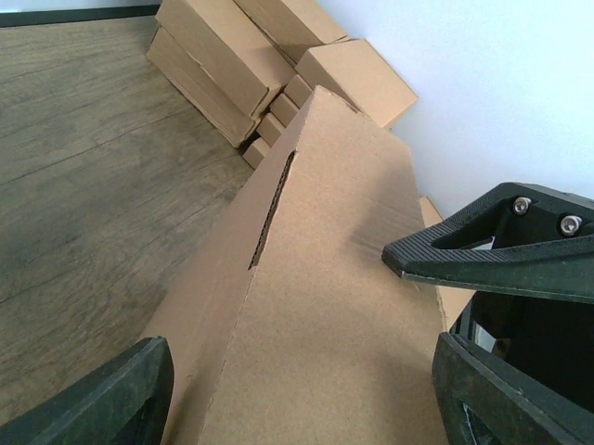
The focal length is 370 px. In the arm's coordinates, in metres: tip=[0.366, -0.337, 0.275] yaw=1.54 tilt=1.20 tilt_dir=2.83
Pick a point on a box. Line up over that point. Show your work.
Box: at (316, 279)
Where the gripper would land: (303, 358)
Offset right in the image ≈ 0.003 m
Offset up in the image ≈ 0.023 m
Image right, in the arm's axes = (cos(yaw), sin(yaw)) = (cos(1.54), sin(1.54)) = (0.031, 1.000)
Image up, in the arm's axes = (-sin(yaw), cos(yaw)) = (-1.000, 0.031)
Move = offset right * image right + offset up * image up = 0.003 * (0.031, 1.000) + 0.023 * (-1.000, 0.031) = (-0.023, 0.004) m
Target = tip + move = (0.366, -0.337) + (-0.023, 0.004) = (0.343, -0.333) m
Length of the move = sqrt((-0.023)^2 + 0.004^2) = 0.023 m
Lined up to begin with (within 0.02 m)? 0.023 >= 0.02, so no
